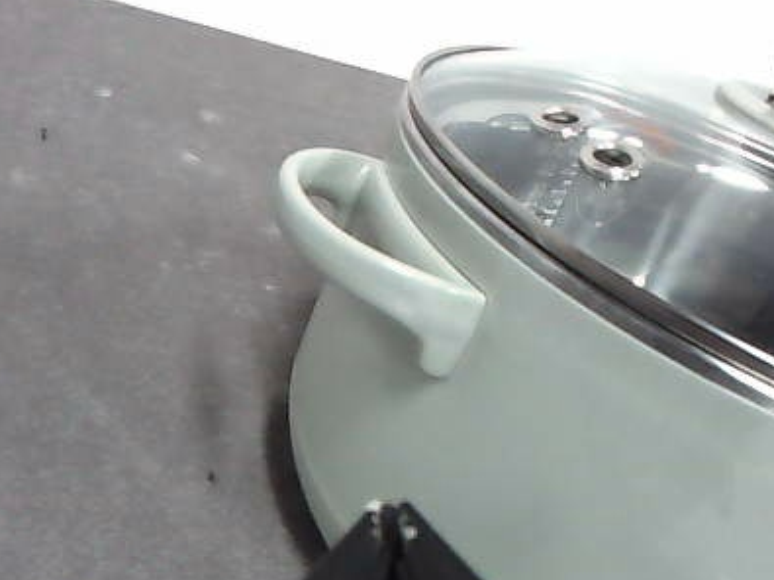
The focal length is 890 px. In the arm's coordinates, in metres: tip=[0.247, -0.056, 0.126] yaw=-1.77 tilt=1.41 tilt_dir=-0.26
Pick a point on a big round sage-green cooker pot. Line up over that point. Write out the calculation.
Big round sage-green cooker pot: at (573, 471)
Spot straight below the gripper: below the picture
Gap right in the picture ~ 0.048 m
Gap up in the picture ~ 0.055 m
Picture right, in the arm's axes = (cos(yaw), sin(yaw)) = (cos(-1.77), sin(-1.77)) = (-0.198, -0.980)
Picture up, in the arm's axes = (-sin(yaw), cos(yaw)) = (0.980, -0.198)
Move = gap right * picture right + gap up * picture up = 0.048 * (-0.198, -0.980) + 0.055 * (0.980, -0.198) = (0.044, -0.058) m
New position = tip + move = (0.247, -0.056) + (0.044, -0.058) = (0.291, -0.114) m
Length of the move = sqrt(0.044**2 + (-0.058)**2) = 0.073 m
Already lined up (within 0.02 m)? 0.073 >= 0.02, so no
